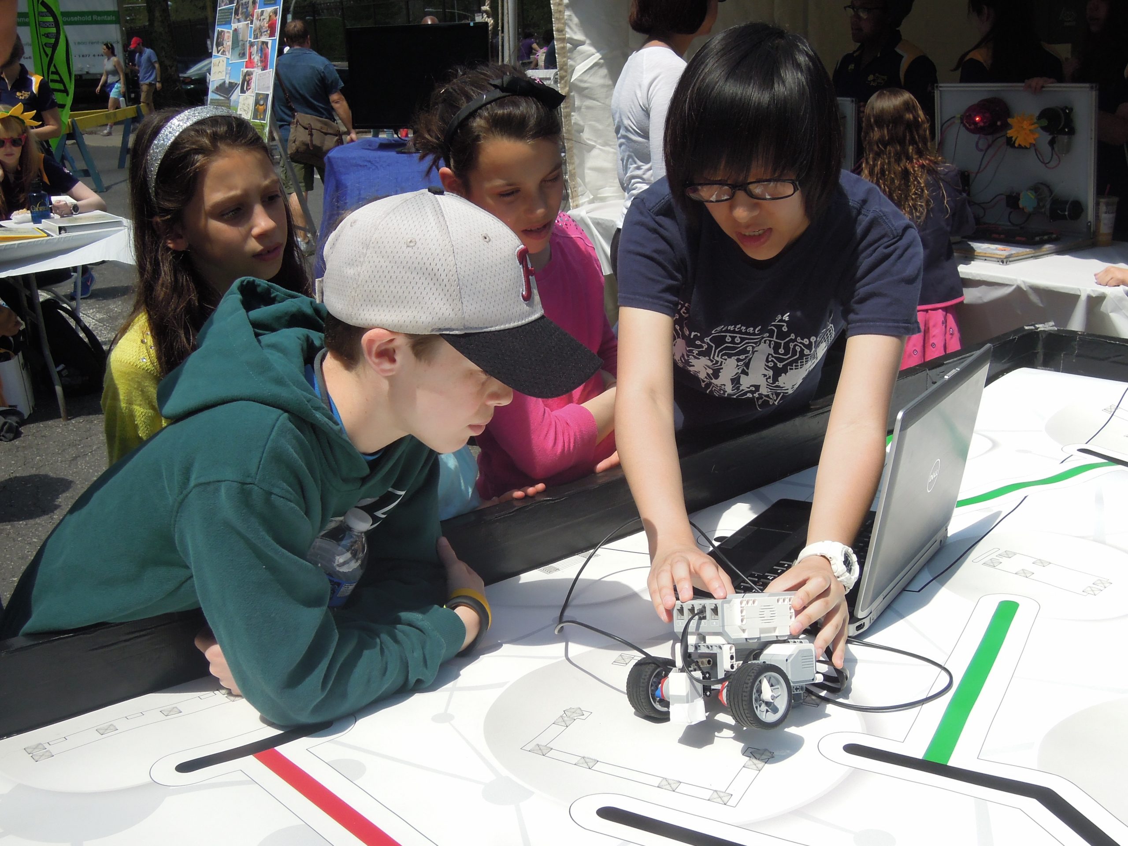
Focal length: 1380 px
Q: Estimate the distance between the camera and the white baseball cap at (450, 288). Give it in metres. Answer in a sentence.
A: The z-distance from the camera to the white baseball cap at (450, 288) is 1.18m.
Q: Pick the nearer of the lego robot and the laptop keyboard. Answer in a sentence.
A: Measured from the camera, the closer of the lego robot and the laptop keyboard is the lego robot.
Q: Pixel (733, 358) and the laptop at (899, 500): which is further from the camera? Answer in a sentence.
A: Of pixel (733, 358) and the laptop at (899, 500), the more remote from the camera is pixel (733, 358).
Q: pixel (1081, 621) vs pixel (208, 274), which is further away
Answer in a sentence.
A: Of the pair pixel (1081, 621) and pixel (208, 274), the one farther out is pixel (208, 274).
Q: how far away is pixel (650, 296) from the camera in this shot
Give it in metres. Answer in a sentence.
A: The distance between the lens and pixel (650, 296) is 1.54m.
Q: How much distance lies between the white baseball cap at (450, 288) and the lego robot at (729, 662), point to point? Give it in metres. Answer in a sentence.
A: A straight line from the white baseball cap at (450, 288) to the lego robot at (729, 662) would be 0.41m long.
